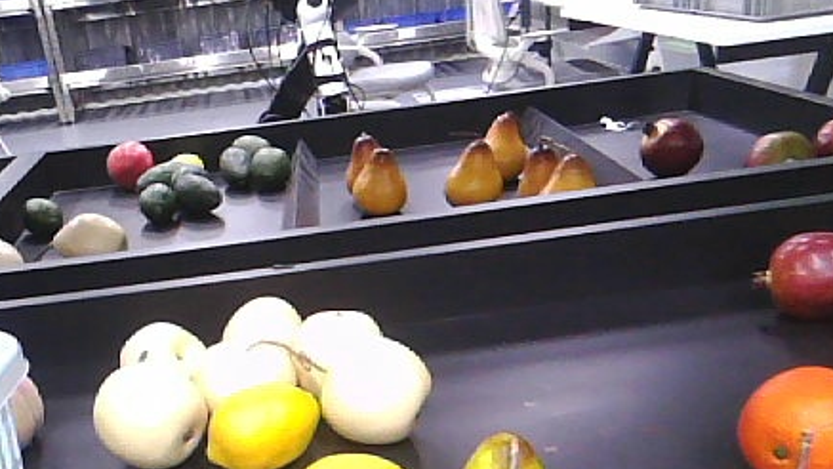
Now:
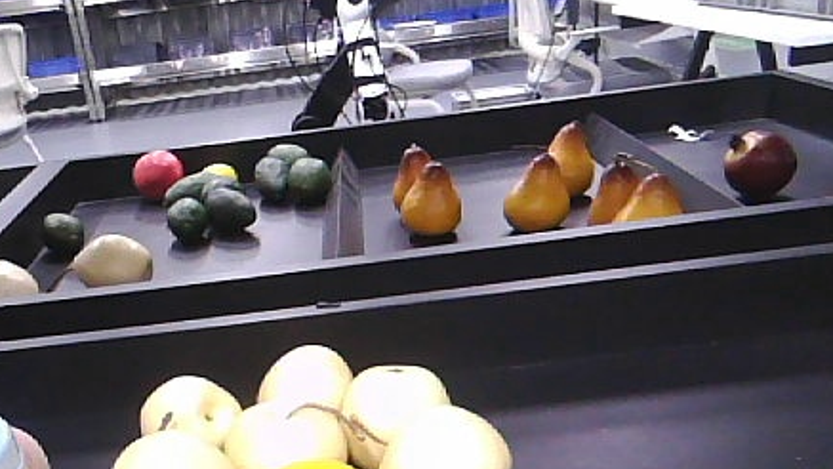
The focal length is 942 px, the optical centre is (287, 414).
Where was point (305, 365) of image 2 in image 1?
[262, 312]
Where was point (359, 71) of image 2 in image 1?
[319, 70]
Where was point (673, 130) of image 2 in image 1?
[603, 121]
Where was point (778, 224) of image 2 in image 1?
[673, 194]
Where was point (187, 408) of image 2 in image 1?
[160, 349]
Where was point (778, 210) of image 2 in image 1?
[673, 183]
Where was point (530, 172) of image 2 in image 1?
[467, 156]
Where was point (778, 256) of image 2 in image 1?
[667, 219]
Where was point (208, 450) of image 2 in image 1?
[179, 381]
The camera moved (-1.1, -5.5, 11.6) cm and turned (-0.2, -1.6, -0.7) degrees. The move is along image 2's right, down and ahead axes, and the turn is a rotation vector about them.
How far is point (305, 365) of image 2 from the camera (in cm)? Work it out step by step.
In image 1: (262, 312)
Lens distortion: small
With the camera's turn undone = (262, 312) rotated by (0.2, 1.6, 0.7) degrees = (290, 309)
Shift in y = 309 - 365 = -56 px
Pixels from centre = 309 - 414 = -105 px
Depth = (focal length * move down - pixels from centre * move ahead) / shift = (942 * (-5.5) - (-105) * 11.6) / (-56) = (-5181 - (-1218)) / (-56) = -3963 / (-56) = 70.8 cm
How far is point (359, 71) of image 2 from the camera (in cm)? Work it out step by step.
In image 1: (319, 70)
Lens distortion: small
With the camera's turn undone = (319, 70) rotated by (0.2, 1.6, 0.7) degrees = (350, 66)
Shift in x = 350 - 359 = -9 px, too small to triangulate
Estimated depth ~ 228.5 cm
